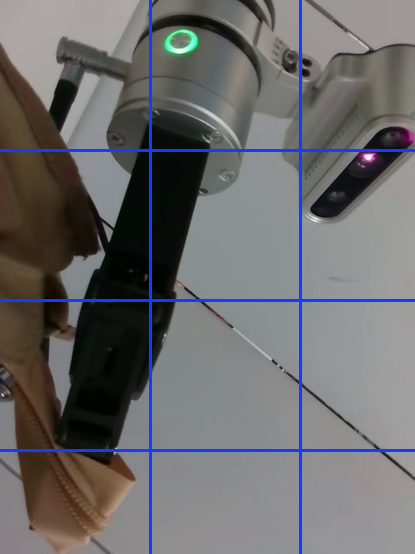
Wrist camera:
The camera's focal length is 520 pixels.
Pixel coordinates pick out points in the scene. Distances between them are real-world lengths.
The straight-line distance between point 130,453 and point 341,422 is 35.2 cm.
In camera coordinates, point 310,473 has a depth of 66.5 cm.
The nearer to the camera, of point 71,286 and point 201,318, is point 71,286.
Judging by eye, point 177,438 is 58.6 cm from the camera.
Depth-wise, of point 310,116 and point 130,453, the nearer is point 310,116.
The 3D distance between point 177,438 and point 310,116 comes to 45.2 cm.
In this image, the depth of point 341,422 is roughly 76.0 cm.
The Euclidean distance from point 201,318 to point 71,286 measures 20.2 cm.
